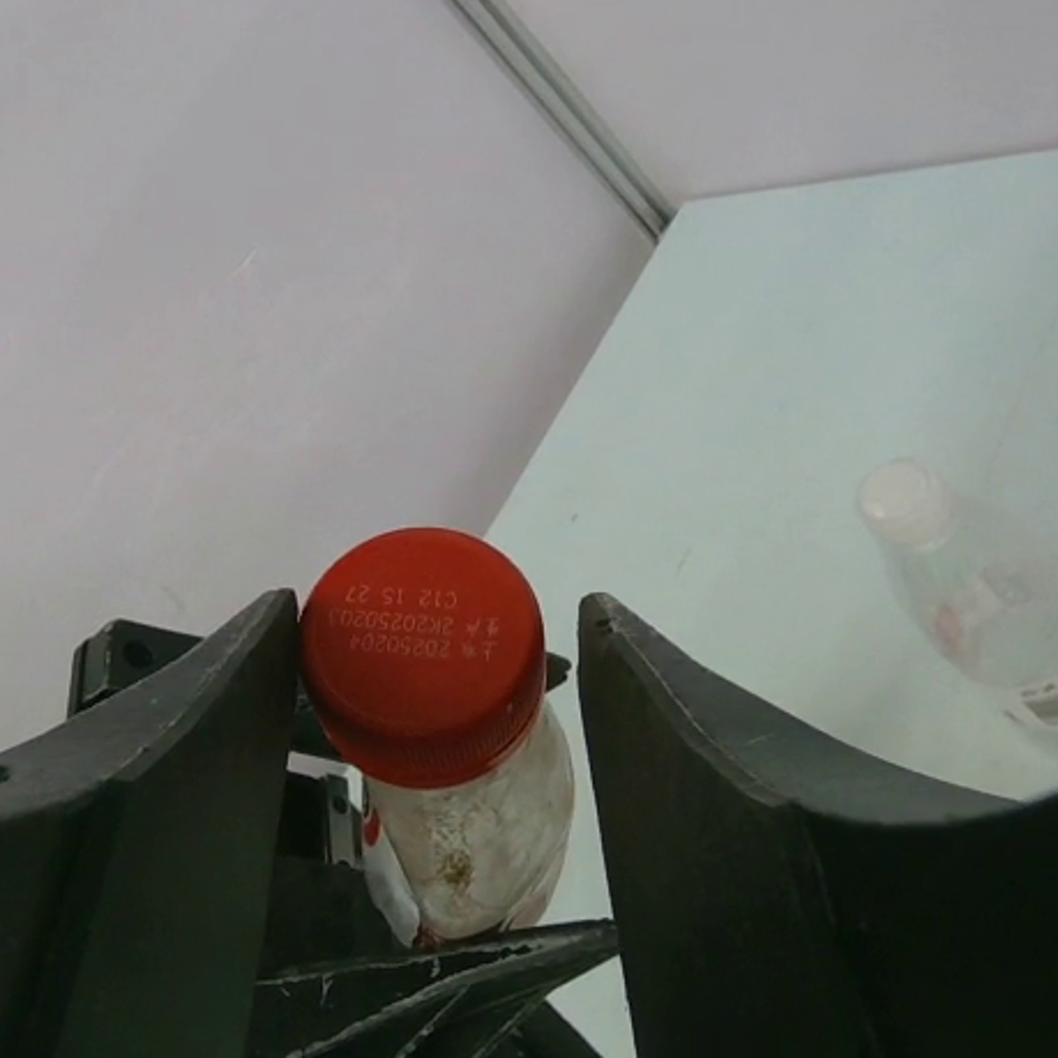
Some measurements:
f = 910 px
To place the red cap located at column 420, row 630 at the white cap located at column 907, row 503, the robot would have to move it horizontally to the right in the image.
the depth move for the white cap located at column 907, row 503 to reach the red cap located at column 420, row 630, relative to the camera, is closer
